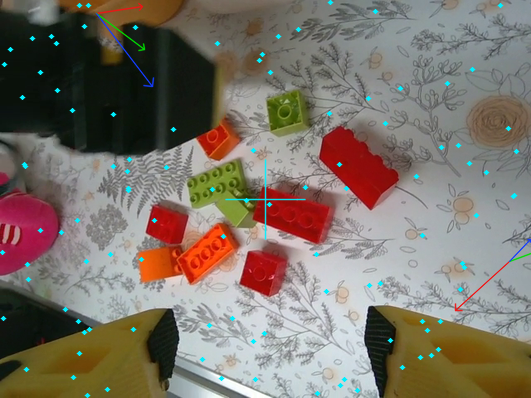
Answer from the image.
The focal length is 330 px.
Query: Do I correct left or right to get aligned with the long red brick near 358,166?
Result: right
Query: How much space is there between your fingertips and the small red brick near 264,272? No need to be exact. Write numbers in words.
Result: seven inches
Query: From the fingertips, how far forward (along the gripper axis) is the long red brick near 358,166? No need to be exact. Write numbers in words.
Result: six inches
